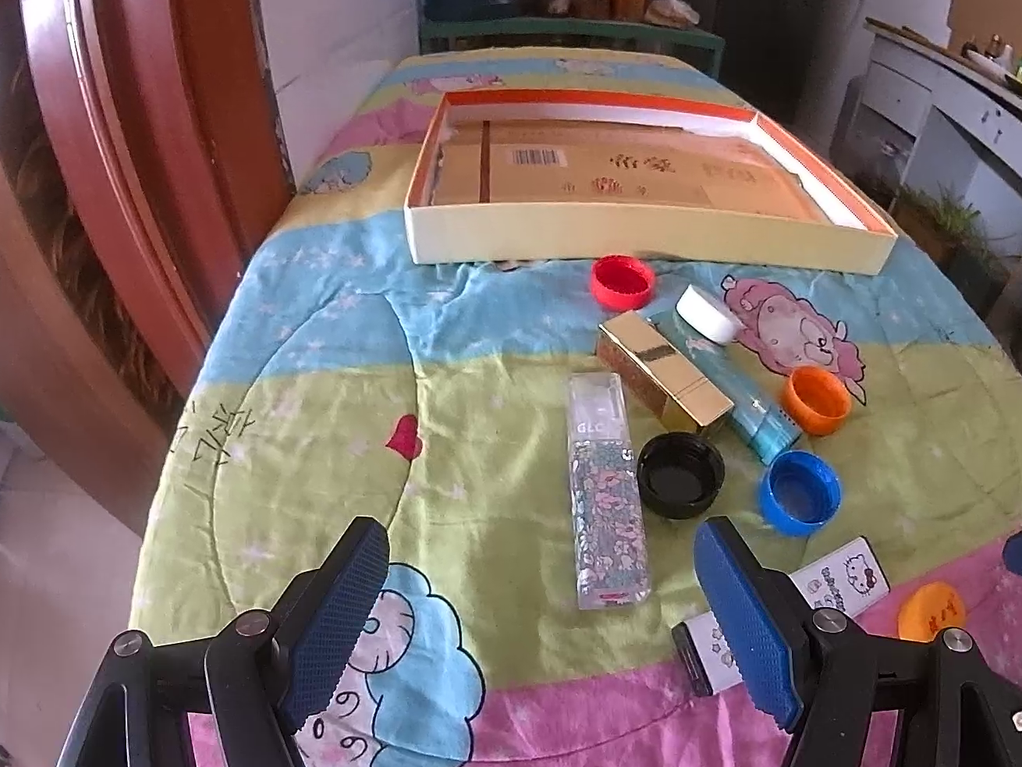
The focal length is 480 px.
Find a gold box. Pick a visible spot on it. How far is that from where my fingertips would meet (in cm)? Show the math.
Where the fingertips would meet: pixel (543, 520), depth ≈ 13.1 cm
Gold box: pixel (655, 371), depth ≈ 17.8 cm
Ahead = object depth - fingertip depth = 17.8 - 13.1 = 4.7 cm
Right of the fingertips ≈ 4.2 cm
Down from the fingertips ≈ -4.3 cm
Total distance = √(ahead² + right² + down²) = √(4.7² + 4.2² + (-4.3)²) = 7.6 cm
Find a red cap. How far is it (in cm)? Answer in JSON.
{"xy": [621, 283], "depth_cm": 23.4}
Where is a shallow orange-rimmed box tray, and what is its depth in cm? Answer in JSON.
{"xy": [521, 174], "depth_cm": 29.5}
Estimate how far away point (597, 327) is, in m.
0.213
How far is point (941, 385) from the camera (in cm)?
20.4
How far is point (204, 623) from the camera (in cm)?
11.9
